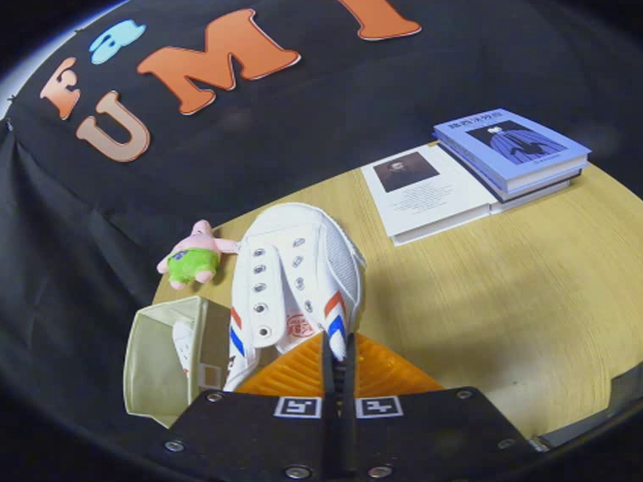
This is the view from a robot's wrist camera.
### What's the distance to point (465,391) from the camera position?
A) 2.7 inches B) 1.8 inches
A) 2.7 inches

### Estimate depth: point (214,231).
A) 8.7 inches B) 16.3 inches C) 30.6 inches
C) 30.6 inches

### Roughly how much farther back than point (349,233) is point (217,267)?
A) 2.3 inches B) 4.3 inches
B) 4.3 inches

